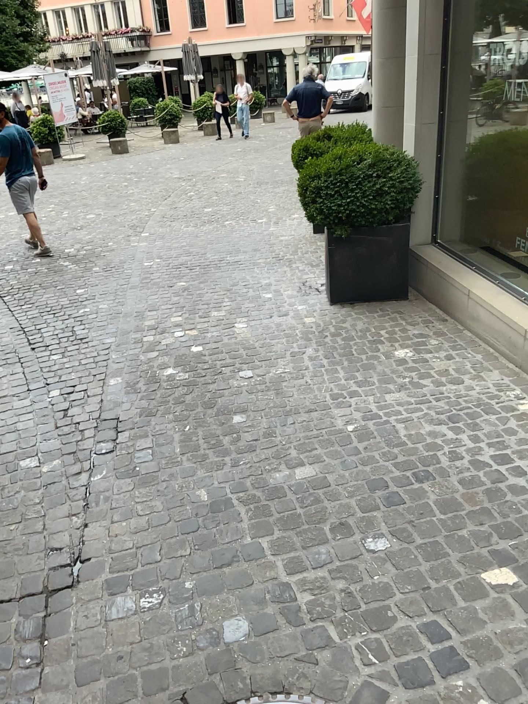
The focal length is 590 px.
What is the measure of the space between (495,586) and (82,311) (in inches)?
153

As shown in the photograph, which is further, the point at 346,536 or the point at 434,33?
the point at 434,33

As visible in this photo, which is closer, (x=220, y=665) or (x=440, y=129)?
(x=220, y=665)

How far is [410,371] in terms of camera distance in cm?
338

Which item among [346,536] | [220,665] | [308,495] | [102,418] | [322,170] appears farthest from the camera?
[322,170]

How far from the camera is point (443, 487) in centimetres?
240

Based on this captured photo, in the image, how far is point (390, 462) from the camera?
2600 mm

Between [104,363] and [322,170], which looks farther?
[322,170]

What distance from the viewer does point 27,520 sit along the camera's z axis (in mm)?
2463

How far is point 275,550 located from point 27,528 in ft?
3.41

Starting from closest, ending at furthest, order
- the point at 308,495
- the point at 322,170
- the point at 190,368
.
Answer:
the point at 308,495, the point at 190,368, the point at 322,170

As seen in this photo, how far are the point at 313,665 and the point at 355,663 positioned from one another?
12 cm

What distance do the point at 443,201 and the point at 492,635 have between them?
3.58 meters

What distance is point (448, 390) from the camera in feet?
10.3

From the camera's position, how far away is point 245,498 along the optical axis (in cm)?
248

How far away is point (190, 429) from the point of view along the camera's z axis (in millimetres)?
3055

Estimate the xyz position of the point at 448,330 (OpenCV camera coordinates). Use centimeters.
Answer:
(124, -10, 392)

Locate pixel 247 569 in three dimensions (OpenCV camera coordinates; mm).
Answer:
(-55, 804, 2098)

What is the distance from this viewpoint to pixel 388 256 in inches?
174

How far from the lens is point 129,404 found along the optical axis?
3369 millimetres

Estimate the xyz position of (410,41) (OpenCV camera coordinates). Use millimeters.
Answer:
(1046, -2156, 4180)

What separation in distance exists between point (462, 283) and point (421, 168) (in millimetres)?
1070

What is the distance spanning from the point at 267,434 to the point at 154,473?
58 centimetres
